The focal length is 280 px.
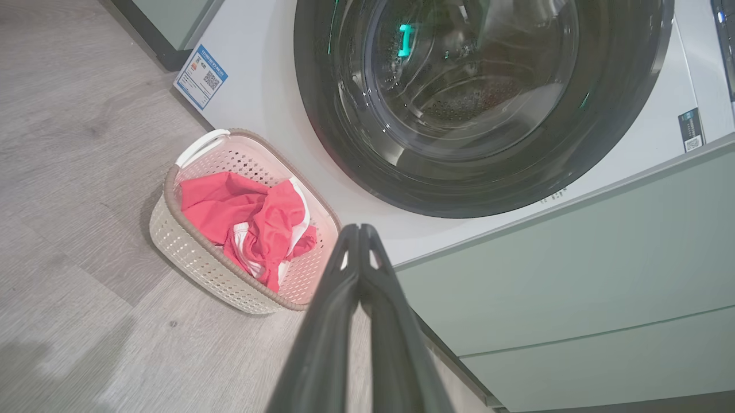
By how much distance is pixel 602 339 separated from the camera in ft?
2.34

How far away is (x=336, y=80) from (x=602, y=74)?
373mm

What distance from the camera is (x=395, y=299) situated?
0.07 m

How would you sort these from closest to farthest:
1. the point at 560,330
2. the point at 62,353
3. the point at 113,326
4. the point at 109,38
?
the point at 62,353, the point at 113,326, the point at 109,38, the point at 560,330

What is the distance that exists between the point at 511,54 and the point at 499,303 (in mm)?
573

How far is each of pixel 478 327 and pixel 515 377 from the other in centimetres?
29.8

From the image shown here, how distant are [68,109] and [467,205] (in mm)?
689

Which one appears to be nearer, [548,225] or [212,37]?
[212,37]

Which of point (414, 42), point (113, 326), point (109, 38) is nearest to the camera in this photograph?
point (113, 326)

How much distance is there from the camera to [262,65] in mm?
489

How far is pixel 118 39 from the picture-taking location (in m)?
0.54

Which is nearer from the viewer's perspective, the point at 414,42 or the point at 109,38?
the point at 414,42

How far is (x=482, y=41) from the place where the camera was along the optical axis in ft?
1.36

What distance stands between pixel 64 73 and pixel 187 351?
0.51m

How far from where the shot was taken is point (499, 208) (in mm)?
492

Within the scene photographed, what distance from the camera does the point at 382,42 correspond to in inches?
17.76

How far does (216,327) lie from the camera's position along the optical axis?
0.47 meters

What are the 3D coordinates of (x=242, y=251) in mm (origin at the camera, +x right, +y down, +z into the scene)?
(-213, 57, 477)

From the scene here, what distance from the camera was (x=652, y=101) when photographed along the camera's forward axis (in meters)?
0.38

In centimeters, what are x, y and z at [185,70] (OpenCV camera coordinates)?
(-35.5, -29.0, 53.4)

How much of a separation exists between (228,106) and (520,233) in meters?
0.65

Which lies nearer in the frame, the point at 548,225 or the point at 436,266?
the point at 548,225

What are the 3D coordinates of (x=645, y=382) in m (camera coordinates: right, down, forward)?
(0.823, 0.490, 0.774)
